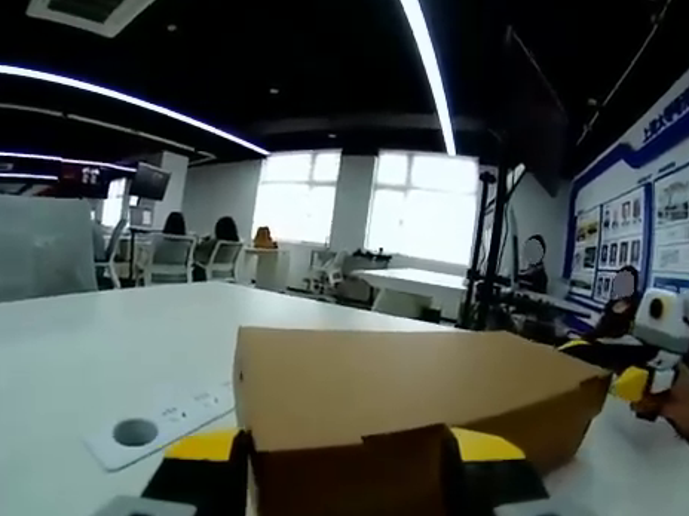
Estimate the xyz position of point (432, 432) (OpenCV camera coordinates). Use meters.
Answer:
(0.038, 0.073, 0.113)

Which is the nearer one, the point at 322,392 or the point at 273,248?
the point at 322,392

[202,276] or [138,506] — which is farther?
[202,276]

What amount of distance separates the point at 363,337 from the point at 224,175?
6526mm

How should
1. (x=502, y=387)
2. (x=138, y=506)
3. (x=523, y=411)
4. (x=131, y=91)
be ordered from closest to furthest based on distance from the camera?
(x=138, y=506), (x=523, y=411), (x=502, y=387), (x=131, y=91)

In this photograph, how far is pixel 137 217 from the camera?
2.94 meters

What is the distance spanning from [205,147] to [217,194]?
1.06 m

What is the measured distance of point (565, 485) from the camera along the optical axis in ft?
0.54

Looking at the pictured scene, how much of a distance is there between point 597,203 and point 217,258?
4811 mm

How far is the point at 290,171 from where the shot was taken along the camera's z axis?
226.88 inches

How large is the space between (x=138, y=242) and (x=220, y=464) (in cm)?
361.0

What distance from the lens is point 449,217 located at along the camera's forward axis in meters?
4.84

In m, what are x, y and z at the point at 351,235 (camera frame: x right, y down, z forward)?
(0.114, -0.391, 5.289)

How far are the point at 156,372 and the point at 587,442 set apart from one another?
50.7 cm

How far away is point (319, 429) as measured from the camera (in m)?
0.10

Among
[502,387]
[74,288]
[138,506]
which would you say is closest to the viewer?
[138,506]

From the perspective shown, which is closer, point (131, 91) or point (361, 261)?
point (131, 91)

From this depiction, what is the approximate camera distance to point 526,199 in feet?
14.32

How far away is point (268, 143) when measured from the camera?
5561 millimetres

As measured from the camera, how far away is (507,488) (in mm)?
57

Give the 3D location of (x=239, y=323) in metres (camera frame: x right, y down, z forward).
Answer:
(-0.196, 0.120, 0.550)

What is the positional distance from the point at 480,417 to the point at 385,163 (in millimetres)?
5432

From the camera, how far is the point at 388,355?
0.20 metres
